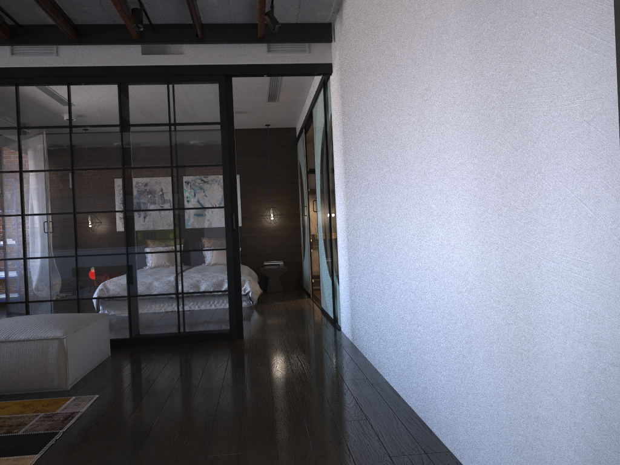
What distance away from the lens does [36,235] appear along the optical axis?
4.63 metres

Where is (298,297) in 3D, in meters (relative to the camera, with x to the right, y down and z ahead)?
(-0.17, 0.89, 7.80)

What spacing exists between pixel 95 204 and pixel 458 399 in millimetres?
3673

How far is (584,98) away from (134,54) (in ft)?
14.0

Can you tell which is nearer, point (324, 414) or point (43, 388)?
point (324, 414)

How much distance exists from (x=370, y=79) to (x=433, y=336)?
1.74 metres

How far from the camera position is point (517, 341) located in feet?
5.20

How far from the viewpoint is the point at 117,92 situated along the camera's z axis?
4696 millimetres

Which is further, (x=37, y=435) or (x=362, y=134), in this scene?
(x=362, y=134)

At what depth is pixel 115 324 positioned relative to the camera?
4696 mm

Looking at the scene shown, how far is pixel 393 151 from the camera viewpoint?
9.46ft

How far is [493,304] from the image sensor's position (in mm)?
1739

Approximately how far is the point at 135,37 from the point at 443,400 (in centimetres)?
378

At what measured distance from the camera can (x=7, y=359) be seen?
10.9 feet

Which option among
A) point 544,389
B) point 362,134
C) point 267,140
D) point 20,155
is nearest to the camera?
point 544,389

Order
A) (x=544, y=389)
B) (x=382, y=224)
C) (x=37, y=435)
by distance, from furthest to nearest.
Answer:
(x=382, y=224), (x=37, y=435), (x=544, y=389)

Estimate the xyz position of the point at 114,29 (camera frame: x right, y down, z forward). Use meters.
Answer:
(-1.62, -1.71, 4.45)

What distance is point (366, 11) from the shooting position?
3401mm

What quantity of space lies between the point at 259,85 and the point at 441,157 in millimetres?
4706

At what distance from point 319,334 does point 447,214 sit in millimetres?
2958

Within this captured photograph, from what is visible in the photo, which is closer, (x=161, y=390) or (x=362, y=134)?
(x=161, y=390)

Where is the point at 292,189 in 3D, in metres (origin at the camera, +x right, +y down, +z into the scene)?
(-0.29, -0.79, 9.08)

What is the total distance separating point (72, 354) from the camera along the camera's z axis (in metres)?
3.46
